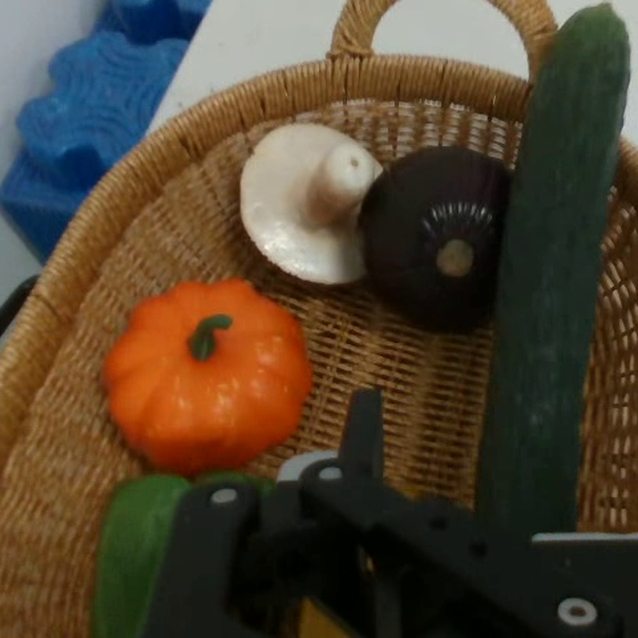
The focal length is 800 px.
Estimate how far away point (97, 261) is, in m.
0.344
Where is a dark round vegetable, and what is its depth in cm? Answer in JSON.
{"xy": [433, 246], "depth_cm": 32.8}
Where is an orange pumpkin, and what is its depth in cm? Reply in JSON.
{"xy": [206, 372], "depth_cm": 31.7}
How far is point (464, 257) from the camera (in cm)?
32.8
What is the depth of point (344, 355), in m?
0.382
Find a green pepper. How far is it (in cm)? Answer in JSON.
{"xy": [134, 564], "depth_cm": 26.8}
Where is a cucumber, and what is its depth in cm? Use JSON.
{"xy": [553, 278], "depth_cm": 29.4}
